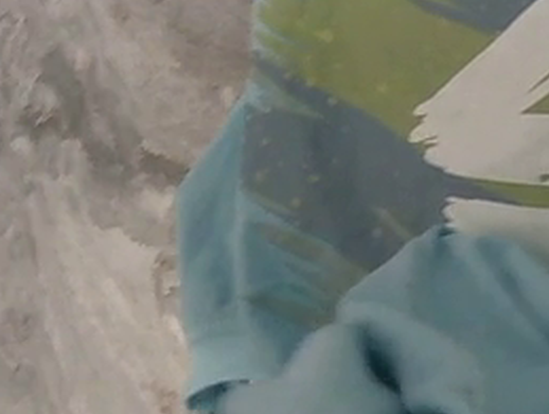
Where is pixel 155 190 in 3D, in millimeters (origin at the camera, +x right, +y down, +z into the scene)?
(-57, -8, 428)

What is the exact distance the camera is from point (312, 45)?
26.7 cm

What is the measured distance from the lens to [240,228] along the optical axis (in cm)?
27.7

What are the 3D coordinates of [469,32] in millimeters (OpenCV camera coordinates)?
(54, -48, 224)

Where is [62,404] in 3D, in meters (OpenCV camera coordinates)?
(-0.127, 0.121, 0.534)

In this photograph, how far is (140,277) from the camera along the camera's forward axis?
0.44 metres

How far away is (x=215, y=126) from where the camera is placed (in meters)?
0.38

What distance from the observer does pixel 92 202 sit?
499 millimetres

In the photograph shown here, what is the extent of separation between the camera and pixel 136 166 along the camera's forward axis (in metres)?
0.45

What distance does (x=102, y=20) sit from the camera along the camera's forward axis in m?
0.49

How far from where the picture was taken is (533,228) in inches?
8.50

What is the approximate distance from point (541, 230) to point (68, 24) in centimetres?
38.9

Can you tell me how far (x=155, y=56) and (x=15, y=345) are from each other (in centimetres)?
27.4

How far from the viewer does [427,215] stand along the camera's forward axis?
24.4 cm

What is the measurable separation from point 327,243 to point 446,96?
62 mm
